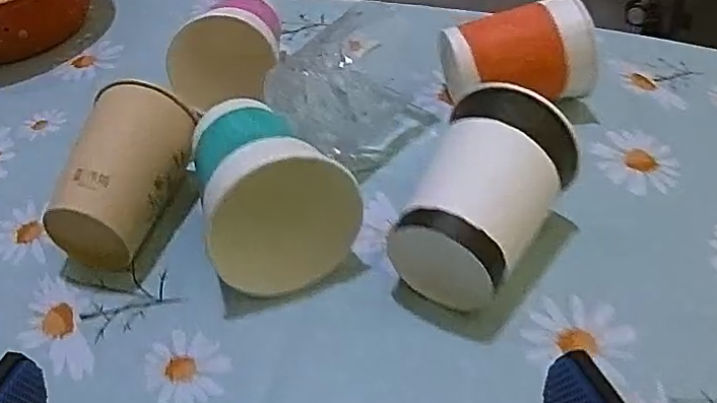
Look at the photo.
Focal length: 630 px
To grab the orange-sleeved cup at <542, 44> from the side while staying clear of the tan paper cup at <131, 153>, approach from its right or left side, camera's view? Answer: right
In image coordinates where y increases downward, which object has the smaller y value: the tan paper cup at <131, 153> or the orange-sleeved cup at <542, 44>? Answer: the orange-sleeved cup
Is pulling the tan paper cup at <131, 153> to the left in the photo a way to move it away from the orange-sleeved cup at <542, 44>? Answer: yes
